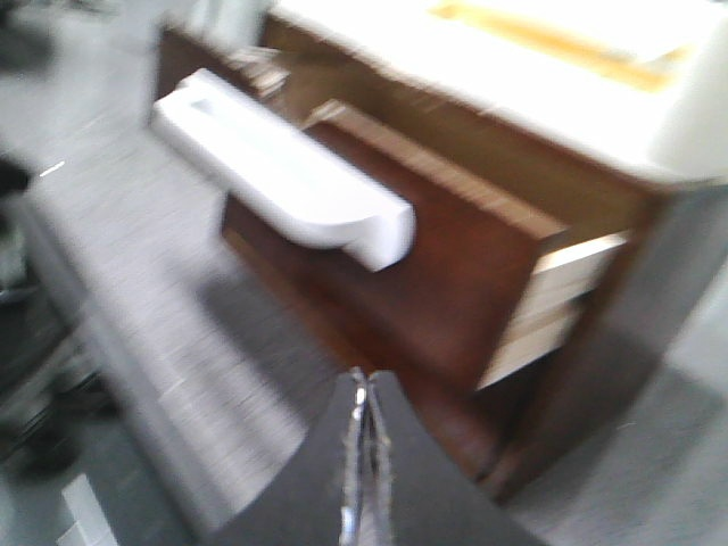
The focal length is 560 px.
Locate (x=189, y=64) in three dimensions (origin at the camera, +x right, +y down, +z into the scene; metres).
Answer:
(-0.112, -0.124, 0.352)

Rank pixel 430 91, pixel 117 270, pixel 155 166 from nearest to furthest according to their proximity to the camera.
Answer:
pixel 430 91 → pixel 117 270 → pixel 155 166

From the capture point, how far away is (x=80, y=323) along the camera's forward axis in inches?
17.25

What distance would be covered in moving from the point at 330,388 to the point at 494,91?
22.7 centimetres

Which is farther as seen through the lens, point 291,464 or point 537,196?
point 537,196

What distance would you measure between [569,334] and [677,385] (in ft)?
1.144

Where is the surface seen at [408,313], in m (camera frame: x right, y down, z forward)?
(0.019, 0.024, 0.257)

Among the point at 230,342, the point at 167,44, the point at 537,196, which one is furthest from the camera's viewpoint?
the point at 230,342

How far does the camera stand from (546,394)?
0.297 m

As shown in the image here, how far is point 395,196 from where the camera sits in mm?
252

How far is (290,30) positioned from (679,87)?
10.70 inches

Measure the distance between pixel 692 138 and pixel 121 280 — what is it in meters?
0.397

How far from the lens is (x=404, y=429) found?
0.286ft

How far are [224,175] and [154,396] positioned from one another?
16.6cm

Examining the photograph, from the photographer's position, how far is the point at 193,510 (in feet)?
1.047

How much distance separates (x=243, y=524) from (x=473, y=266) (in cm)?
17.6

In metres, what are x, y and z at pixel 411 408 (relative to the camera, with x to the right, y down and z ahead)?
(0.007, 0.025, 0.095)

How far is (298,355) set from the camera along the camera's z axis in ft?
1.380

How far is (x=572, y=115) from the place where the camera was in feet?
0.929

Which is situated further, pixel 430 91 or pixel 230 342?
pixel 230 342

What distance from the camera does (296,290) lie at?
0.430 m

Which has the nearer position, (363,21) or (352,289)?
(352,289)

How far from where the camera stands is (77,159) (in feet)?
2.025
